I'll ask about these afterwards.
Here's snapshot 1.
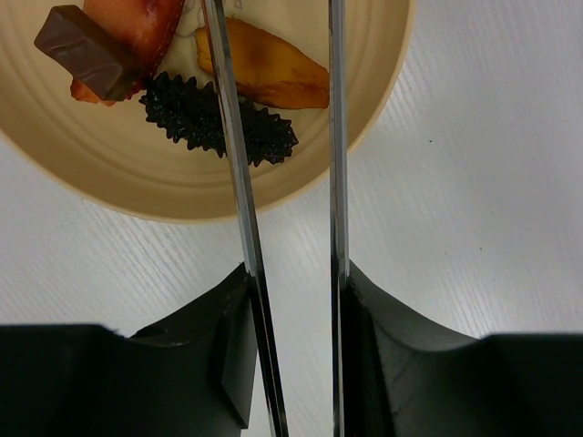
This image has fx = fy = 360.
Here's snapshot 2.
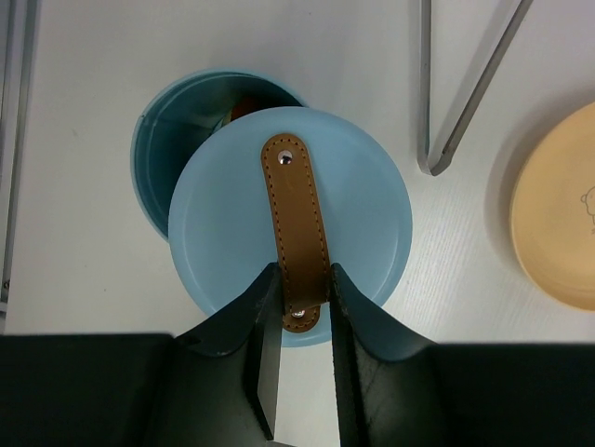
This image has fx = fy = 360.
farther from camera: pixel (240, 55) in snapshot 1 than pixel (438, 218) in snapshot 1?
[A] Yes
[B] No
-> B
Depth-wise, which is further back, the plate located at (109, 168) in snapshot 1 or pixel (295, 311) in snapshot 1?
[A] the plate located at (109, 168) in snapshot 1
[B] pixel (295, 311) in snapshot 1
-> B
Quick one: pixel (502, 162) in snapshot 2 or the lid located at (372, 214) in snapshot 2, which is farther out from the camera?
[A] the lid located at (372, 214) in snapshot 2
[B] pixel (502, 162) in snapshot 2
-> B
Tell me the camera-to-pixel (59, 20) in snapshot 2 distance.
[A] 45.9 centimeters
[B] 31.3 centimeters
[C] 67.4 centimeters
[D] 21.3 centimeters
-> B
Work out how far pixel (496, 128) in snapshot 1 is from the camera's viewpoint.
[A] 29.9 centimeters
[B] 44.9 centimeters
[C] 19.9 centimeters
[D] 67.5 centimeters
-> C
